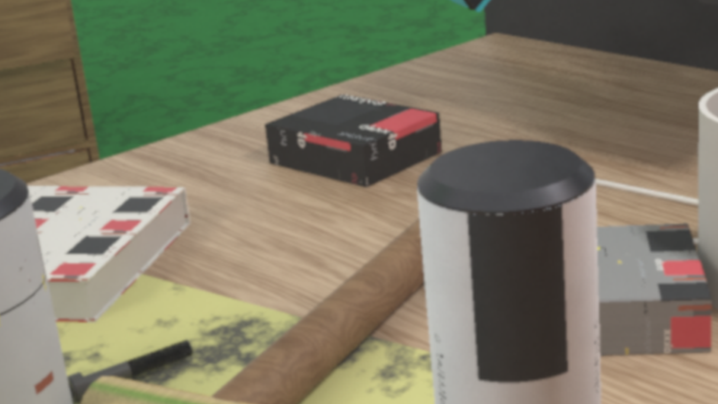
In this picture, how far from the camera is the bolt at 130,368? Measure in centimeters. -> 53.6 cm.
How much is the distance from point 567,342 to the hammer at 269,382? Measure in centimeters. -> 15.8 cm.
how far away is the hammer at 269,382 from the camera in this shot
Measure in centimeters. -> 48.3 cm.
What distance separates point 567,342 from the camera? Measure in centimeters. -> 36.0 cm.
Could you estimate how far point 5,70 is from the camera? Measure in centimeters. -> 211.4 cm.
